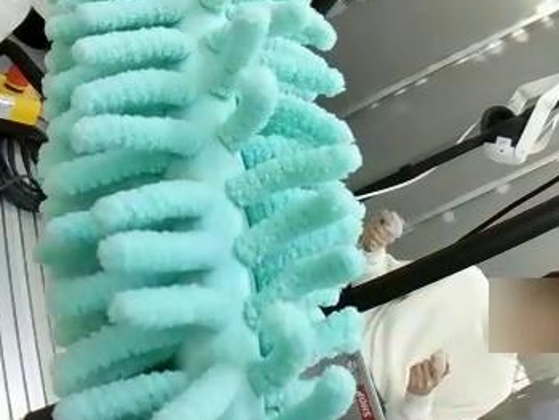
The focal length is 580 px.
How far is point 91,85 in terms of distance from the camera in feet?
0.339

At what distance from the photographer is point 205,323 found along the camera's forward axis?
9.8 cm

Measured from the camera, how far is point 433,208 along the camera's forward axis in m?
2.163

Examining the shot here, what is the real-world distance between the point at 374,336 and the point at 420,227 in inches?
34.34

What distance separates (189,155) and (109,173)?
15 mm

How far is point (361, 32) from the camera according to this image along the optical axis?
2485 mm

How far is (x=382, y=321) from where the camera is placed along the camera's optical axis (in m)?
1.410

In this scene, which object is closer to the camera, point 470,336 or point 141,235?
point 141,235

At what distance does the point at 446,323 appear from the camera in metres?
1.378

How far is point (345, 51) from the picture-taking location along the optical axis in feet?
8.203

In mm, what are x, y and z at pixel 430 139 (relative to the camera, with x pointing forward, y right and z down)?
(2302, 618, -292)

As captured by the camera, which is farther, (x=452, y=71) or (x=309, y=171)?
(x=452, y=71)

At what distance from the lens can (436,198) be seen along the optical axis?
2163mm

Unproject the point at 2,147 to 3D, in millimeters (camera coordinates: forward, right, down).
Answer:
(751, -390, -96)

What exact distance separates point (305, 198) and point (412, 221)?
213.4 cm

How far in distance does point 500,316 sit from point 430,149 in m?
1.051

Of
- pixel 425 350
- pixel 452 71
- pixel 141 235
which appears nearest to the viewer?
pixel 141 235

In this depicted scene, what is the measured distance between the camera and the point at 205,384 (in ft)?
0.301

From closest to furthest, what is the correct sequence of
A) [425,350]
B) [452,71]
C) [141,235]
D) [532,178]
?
[141,235], [425,350], [532,178], [452,71]

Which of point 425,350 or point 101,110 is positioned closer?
point 101,110

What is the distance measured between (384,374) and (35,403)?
37.15 inches

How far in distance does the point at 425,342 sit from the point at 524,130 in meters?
0.591

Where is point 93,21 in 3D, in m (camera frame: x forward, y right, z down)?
(0.112, -0.038, -0.040)
